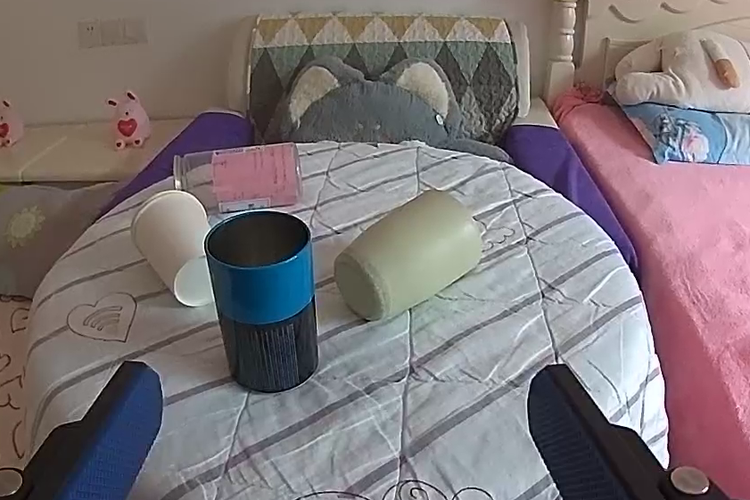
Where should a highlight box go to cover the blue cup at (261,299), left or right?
left
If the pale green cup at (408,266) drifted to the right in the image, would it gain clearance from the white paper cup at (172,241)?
yes
